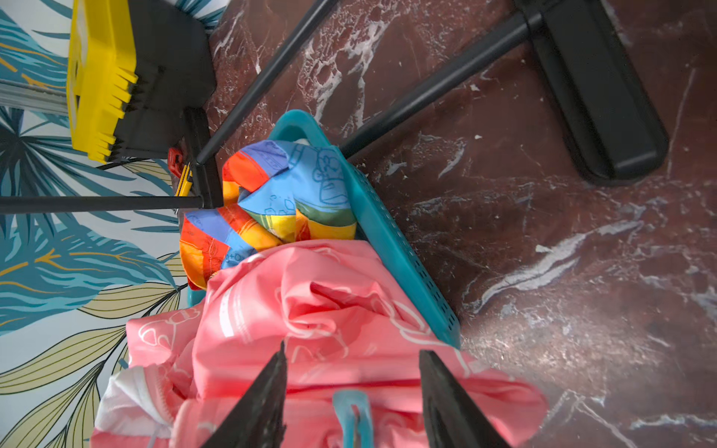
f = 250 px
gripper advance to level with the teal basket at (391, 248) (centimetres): 8.4
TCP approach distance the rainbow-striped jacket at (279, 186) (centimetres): 11.0
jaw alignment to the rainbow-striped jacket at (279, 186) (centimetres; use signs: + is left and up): 5.4, 2.7
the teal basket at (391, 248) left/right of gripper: right
